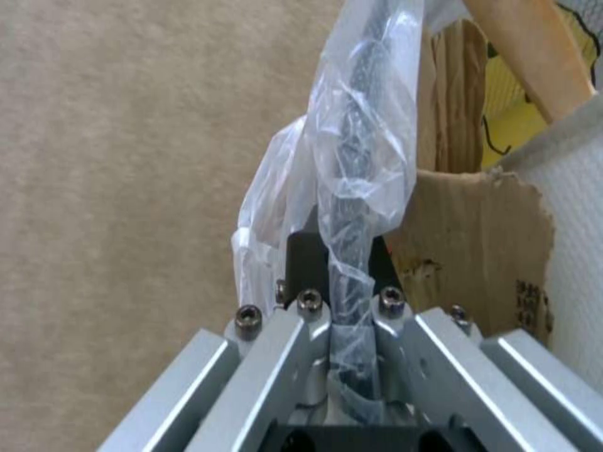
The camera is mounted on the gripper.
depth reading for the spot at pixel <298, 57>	50 cm
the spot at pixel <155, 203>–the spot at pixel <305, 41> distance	31 cm
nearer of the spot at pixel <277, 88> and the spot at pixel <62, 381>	the spot at pixel <62, 381>
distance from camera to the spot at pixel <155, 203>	39 cm
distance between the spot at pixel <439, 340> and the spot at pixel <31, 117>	51 cm
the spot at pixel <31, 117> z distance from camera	39 cm
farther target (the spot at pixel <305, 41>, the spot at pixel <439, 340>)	the spot at pixel <305, 41>
